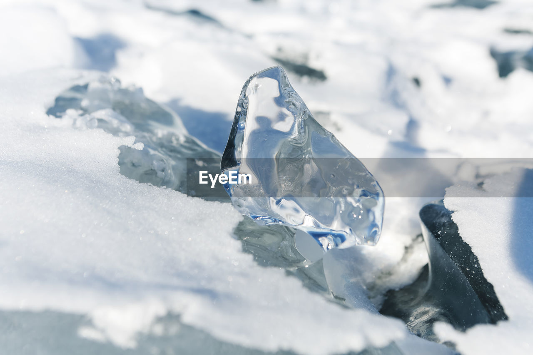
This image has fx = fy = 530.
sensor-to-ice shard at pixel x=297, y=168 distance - 48.1 cm
